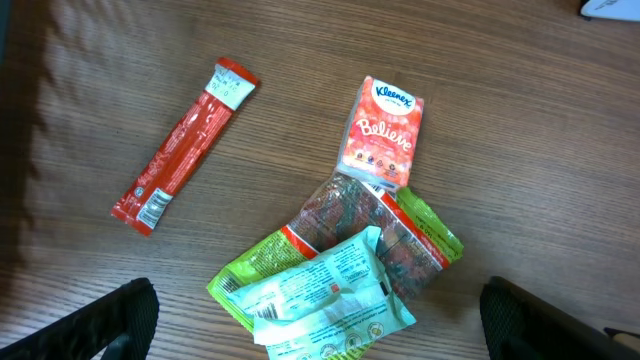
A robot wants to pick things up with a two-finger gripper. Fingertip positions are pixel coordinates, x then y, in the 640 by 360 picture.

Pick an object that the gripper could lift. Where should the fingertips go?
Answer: [[157, 127], [215, 167]]

